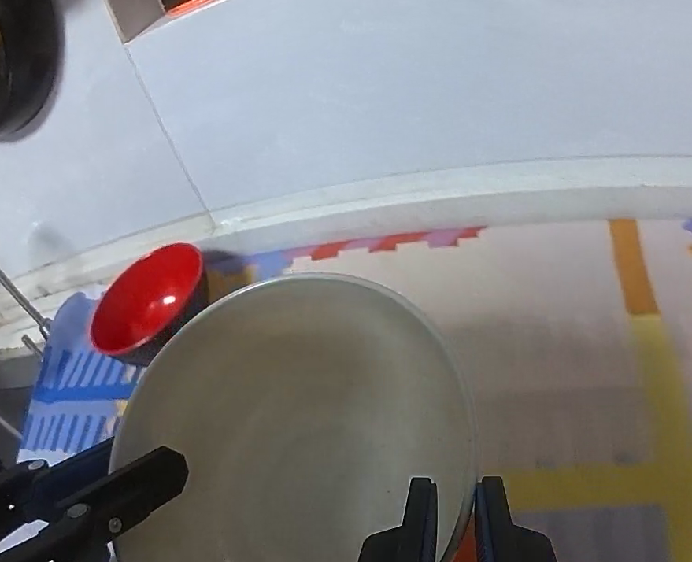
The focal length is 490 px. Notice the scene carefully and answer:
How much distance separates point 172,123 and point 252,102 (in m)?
0.078

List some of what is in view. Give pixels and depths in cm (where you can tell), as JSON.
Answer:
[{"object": "grey bowl", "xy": [290, 434], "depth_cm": 16.5}, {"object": "faucet", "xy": [9, 282]}, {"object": "red bowl", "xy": [148, 300], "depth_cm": 42.6}]

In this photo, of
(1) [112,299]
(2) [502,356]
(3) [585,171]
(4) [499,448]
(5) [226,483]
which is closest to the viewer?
(5) [226,483]

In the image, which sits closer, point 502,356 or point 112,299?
point 502,356

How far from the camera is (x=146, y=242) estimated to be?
0.487 metres

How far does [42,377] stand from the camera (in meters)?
0.449

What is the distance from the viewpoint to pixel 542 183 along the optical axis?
0.355m

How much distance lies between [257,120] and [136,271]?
174mm

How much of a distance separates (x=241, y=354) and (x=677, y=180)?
13.70 inches

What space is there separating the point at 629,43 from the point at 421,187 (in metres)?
0.199

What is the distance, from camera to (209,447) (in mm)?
162

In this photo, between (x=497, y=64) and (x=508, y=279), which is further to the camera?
(x=508, y=279)

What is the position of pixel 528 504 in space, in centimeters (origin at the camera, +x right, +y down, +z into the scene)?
(9.6, 12.1, 22.9)

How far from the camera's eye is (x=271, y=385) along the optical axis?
170mm

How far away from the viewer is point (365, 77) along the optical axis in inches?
13.18

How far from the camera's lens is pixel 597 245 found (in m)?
0.337

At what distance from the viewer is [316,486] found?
6.14 inches

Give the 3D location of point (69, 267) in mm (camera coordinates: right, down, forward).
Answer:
(-341, -30, 527)
